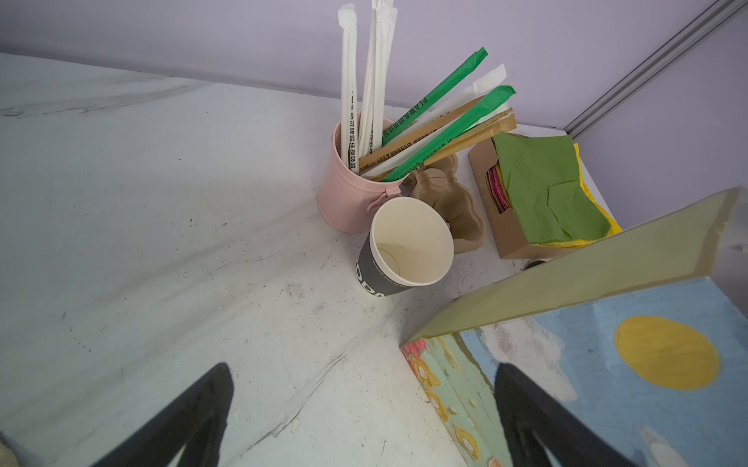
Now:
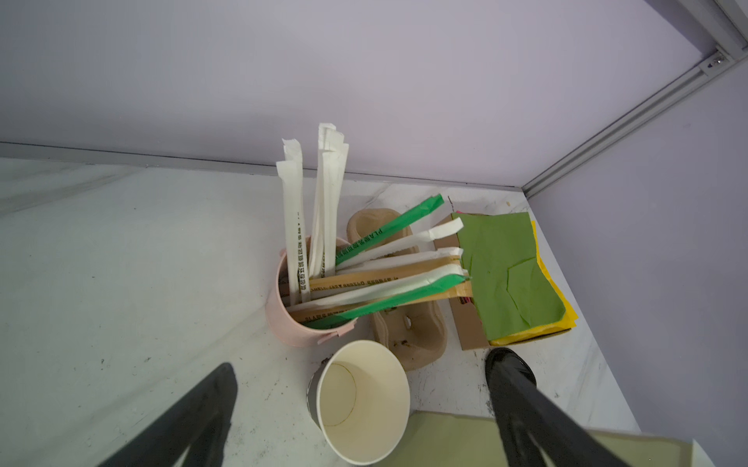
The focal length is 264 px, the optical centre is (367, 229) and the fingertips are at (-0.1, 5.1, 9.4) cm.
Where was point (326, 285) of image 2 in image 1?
[374, 159]
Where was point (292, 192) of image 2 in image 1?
[350, 45]
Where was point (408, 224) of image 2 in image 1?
[453, 86]
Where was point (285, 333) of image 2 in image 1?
[338, 206]
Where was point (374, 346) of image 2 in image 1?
[417, 203]
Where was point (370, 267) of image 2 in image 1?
[416, 125]
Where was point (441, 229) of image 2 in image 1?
[484, 79]
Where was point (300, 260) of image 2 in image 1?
[352, 134]
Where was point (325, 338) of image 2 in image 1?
[374, 202]
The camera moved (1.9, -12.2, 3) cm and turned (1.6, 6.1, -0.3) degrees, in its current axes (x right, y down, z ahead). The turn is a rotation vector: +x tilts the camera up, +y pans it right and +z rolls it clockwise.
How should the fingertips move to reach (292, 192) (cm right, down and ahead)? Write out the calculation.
In image 1: (350, 45)
Lens distortion: small, but non-square pixels can throw off triangulation
Depth ~ 21.0 cm
Right of the camera ~ -5.9 cm
Down from the camera ~ -2.8 cm
Offset = (right, down, depth) - fingertips = (-5.9, -2.8, 21.0) - (-0.1, 5.1, 9.4) = (-5.8, -7.9, 11.6) cm
Would the fingertips close on that exact spot? no
